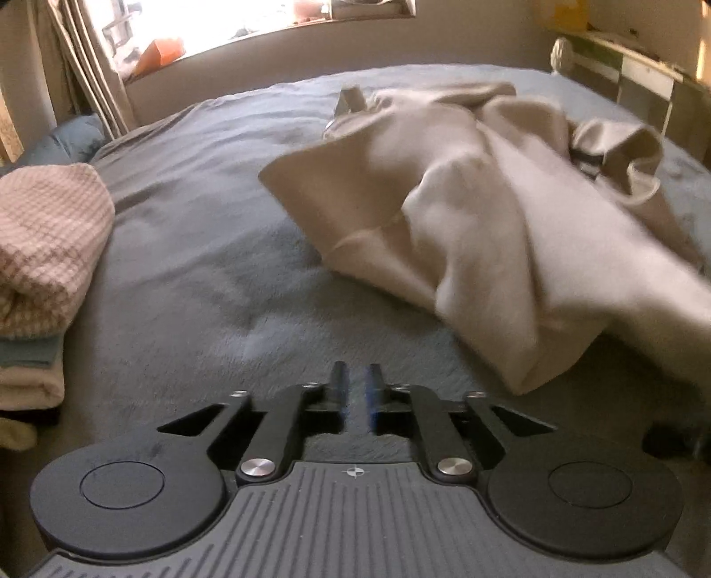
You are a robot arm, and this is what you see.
Seen from the camera, the surface at (570, 155) lies at a depth of 30cm.
Seen from the camera, the surface at (344, 240) lies at a depth of 23cm.
Seen from the camera, the surface at (183, 422) lies at a depth of 8cm.
Seen from the camera, the surface at (420, 368) lies at a depth of 20cm.
Seen from the camera, the surface at (345, 20) lies at a depth of 113cm.
Seen from the camera, the surface at (395, 510) lies at a depth of 5cm.
Seen from the camera, the surface at (452, 194) lies at a depth of 19cm.
